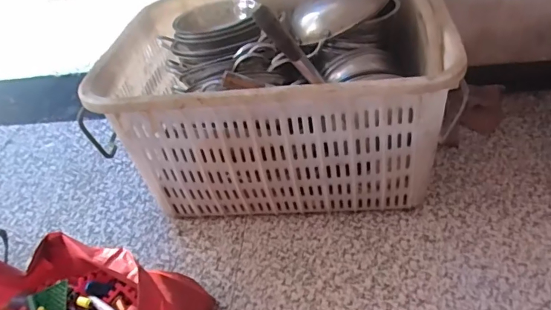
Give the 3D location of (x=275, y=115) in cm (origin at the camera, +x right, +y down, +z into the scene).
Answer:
(0.1, -7.2, 79.9)

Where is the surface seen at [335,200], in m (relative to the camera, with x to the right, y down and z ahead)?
(0.131, 0.097, 0.957)

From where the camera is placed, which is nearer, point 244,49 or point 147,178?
point 244,49

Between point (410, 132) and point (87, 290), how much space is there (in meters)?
0.601

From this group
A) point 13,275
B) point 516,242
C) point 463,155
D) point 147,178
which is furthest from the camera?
point 463,155

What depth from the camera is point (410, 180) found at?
89.9cm

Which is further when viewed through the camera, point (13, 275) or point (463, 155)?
point (463, 155)

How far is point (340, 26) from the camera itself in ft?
3.002

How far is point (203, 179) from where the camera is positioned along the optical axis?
94.1 centimetres

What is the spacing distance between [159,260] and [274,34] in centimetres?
58.2

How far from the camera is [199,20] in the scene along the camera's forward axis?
3.529ft

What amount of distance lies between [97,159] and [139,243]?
0.370 metres

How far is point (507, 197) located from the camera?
3.182ft

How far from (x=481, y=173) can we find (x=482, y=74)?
39.3cm

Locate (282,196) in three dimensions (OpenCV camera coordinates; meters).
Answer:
(0.017, 0.089, 0.962)

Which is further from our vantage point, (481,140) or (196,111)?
(481,140)

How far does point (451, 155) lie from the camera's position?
1.103 meters

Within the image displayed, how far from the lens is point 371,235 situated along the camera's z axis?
94.8 centimetres

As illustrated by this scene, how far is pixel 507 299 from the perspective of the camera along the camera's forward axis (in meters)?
0.798

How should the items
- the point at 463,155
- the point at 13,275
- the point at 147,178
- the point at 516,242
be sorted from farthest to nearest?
the point at 463,155
the point at 147,178
the point at 516,242
the point at 13,275

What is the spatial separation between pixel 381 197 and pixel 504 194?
0.295 metres

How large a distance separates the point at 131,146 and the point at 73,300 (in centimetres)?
30.9

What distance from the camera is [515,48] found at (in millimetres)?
1168
